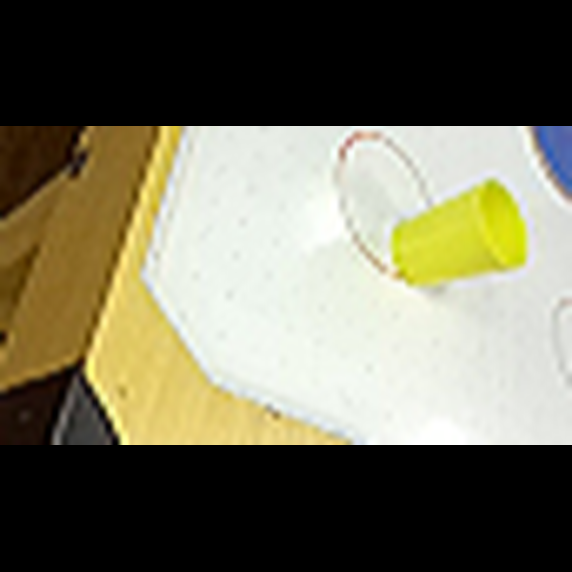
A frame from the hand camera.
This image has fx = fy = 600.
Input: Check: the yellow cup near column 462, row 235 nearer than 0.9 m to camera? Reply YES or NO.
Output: YES
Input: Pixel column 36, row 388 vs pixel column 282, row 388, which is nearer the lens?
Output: pixel column 36, row 388
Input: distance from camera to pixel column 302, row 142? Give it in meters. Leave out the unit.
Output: 0.445
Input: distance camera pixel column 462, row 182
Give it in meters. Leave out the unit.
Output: 0.603
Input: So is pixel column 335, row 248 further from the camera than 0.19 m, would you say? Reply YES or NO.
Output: YES
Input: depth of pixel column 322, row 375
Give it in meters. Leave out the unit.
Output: 0.400
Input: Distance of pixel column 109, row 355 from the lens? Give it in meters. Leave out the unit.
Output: 0.288
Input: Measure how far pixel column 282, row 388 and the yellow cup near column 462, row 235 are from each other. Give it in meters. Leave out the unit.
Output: 0.175
